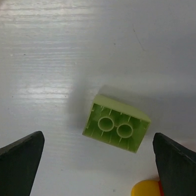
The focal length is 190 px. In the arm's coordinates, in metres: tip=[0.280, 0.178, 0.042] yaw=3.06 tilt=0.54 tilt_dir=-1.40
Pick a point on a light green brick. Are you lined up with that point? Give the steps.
Light green brick: at (116, 124)
Going straight down, the gripper lands at: (100, 131)
Offset right in the picture ≈ 0.014 m
Offset up in the picture ≈ 0.006 m
Picture right, in the arm's axes = (cos(yaw), sin(yaw)) = (cos(3.06), sin(3.06)) = (-0.997, 0.082)
Picture up, in the arm's axes = (-sin(yaw), cos(yaw)) = (-0.082, -0.997)
Move = offset right × picture right + offset up × picture up = 0.014 × (-0.997, 0.082) + 0.006 × (-0.082, -0.997) = (-0.014, -0.005) m
Target = tip + move = (0.280, 0.178) + (-0.014, -0.005) = (0.266, 0.173) m
Distance to move = √((-0.014)² + (-0.005)²) = 0.015 m
Lined up (within 0.02 m)? 0.015 < 0.02, so yes
